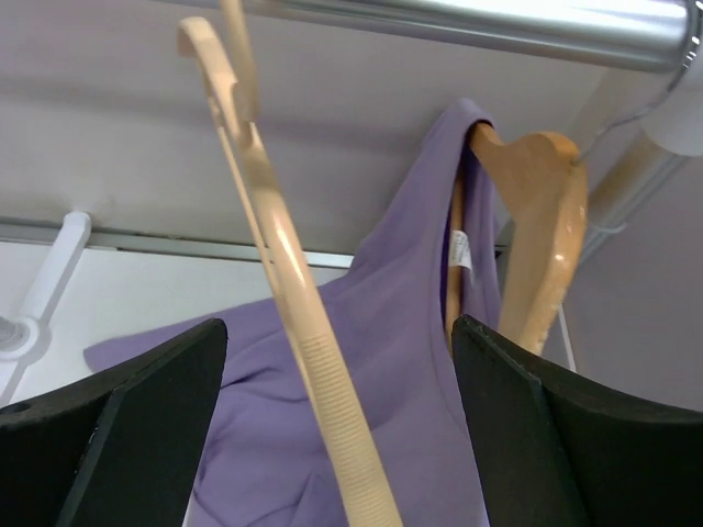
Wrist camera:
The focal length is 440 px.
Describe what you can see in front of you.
Two dark gripper fingers reach in from the bottom of the view, with a light wooden hanger between them. Behind it, a purple garment hangs from another wooden hanger, and a shiny metal rail runs across the top. The background is a pale wall or panel, with a white rod-like fitting at the left.

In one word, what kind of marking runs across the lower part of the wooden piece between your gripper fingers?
Ridges

Which is more close to camera, the surface at (24,108) or the rail at (472,23)? Use a full sentence.
For the surface at (24,108) versus the rail at (472,23), closer to the camera is the rail at (472,23).

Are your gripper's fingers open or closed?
Open, spread apart

